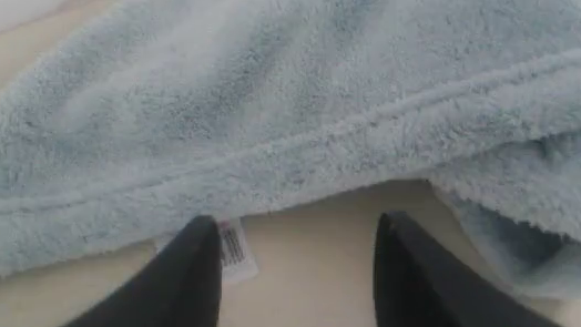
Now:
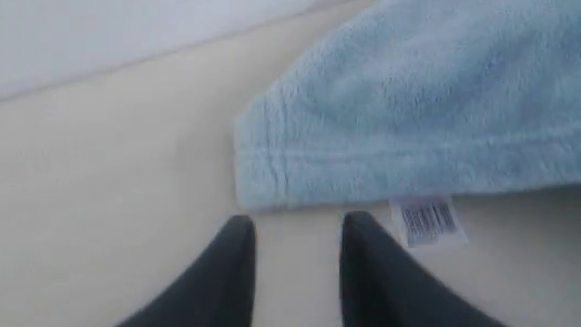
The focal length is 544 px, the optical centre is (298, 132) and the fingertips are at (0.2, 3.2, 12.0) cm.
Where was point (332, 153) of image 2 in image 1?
[62, 195]
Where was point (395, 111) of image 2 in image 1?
[148, 128]
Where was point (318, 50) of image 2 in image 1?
[43, 63]
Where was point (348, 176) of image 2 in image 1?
[82, 223]
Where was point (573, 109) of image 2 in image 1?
[354, 99]
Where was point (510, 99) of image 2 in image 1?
[285, 94]
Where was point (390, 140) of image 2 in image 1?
[144, 165]
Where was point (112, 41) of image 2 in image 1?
out of view
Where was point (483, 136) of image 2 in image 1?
[260, 144]
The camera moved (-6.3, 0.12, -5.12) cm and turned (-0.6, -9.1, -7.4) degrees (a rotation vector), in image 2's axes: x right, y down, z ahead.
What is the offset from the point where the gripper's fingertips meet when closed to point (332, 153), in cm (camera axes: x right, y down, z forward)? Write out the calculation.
Same point in image 1: (62, 195)
Lens distortion: small
With the camera's turn undone = (62, 195) rotated by (0.6, 9.1, 7.4) degrees = (153, 162)
Shift in x = 153 - 332 = -179 px
Pixels from centre = 153 - 298 = -145 px
Depth = (focal length · move right - pixels from centre · move ahead) / shift = (544 · (-6.3) - (-145) · (-5.12)) / (-179) = (-3427.2 - 742.4) / (-179) = -4169.6 / (-179) = 23.3 cm
Right of the camera = (x - centre x) · depth / focal length = (332 - 298) · 23.3 / 544 = 1.5 cm
Down from the camera = (y - centre y) · depth / focal length = (153 - 132) · 23.3 / 544 = 0.9 cm
Offset = (right, down, depth) - fingertips = (1.5, 0.9, 23.3) - (0.2, 3.2, 12.0) = (1.3, -2.3, 11.3) cm
Between the fingers? no
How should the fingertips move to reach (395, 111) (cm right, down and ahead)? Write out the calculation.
Same point in image 1: (148, 128)
Lens distortion: small
With the camera's turn undone = (148, 128) rotated by (0.6, 9.1, 7.4) degrees = (240, 109)
Shift in x = 240 - 395 = -155 px
Pixels from centre = 240 - 298 = -58 px
Depth = (focal length · move right - pixels from centre · move ahead) / shift = (544 · (-6.3) - (-58) · (-5.12)) / (-155) = (-3427.2 - 296.96) / (-155) = -3724.16 / (-155) = 24.0 cm
Right of the camera = (x - centre x) · depth / focal length = (395 - 298) · 24.0 / 544 = 4.3 cm
Down from the camera = (y - centre y) · depth / focal length = (111 - 132) · 24.0 / 544 = -0.9 cm
Offset = (right, down, depth) - fingertips = (4.3, -0.9, 24.0) - (0.2, 3.2, 12.0) = (4.1, -4.1, 12.0) cm
Between the fingers? no
